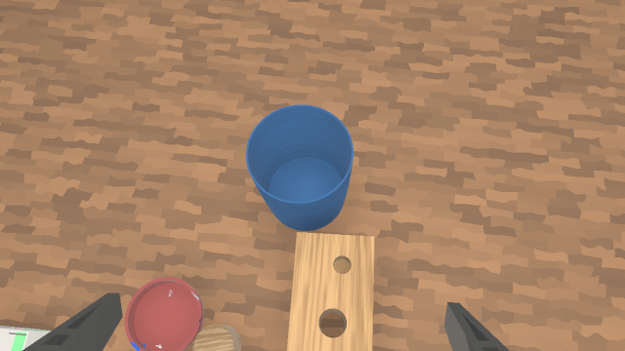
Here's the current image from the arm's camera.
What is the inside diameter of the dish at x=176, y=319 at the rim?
roughly 7 cm

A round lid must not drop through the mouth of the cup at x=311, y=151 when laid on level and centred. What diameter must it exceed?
roughly 9 cm

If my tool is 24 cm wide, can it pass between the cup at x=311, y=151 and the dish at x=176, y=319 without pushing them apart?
no

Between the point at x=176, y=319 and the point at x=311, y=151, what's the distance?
roughly 22 cm

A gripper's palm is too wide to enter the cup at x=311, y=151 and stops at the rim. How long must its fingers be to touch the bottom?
roughly 11 cm

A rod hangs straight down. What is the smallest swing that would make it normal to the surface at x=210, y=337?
roughly 0 degrees

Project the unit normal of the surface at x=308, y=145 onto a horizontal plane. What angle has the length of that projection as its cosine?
roughly 3 degrees

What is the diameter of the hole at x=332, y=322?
roughly 2 cm

